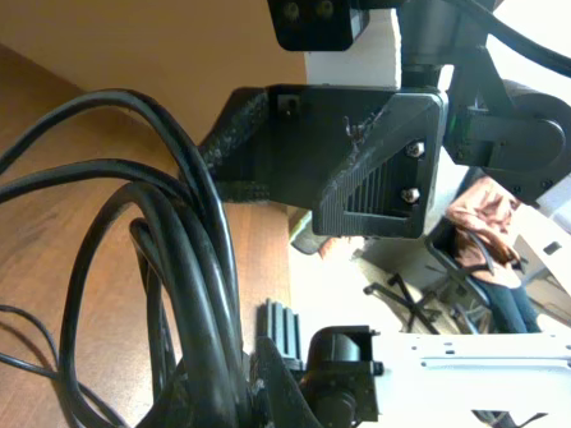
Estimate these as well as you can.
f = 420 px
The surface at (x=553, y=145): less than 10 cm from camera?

No.

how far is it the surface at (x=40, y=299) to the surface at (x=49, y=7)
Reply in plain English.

The distance separating the surface at (x=40, y=299) and the surface at (x=49, y=7) is roughly 59.6 cm.

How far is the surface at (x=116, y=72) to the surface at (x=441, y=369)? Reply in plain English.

The segment joining the surface at (x=116, y=72) and the surface at (x=441, y=369) has a length of 75.0 cm.

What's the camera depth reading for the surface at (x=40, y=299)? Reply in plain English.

The surface at (x=40, y=299) sits 42.0 cm from the camera.

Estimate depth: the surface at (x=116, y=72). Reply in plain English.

In camera coordinates, the surface at (x=116, y=72) has a depth of 78.7 cm.

